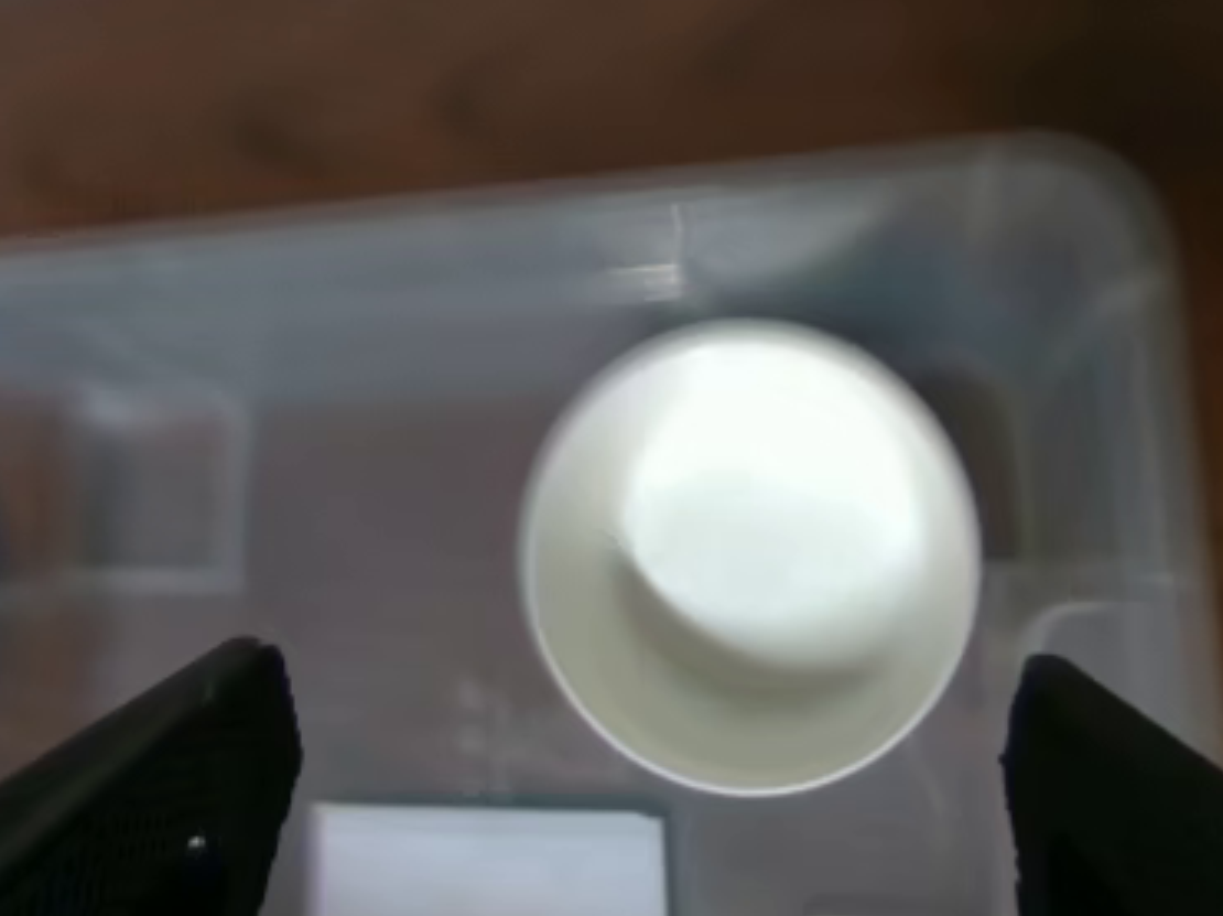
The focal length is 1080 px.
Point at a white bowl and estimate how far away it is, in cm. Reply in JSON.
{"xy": [751, 547], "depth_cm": 32.1}
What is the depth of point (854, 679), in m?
0.300
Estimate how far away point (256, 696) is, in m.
0.088
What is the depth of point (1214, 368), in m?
0.339
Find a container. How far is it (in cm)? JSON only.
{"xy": [97, 451], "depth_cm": 44.2}
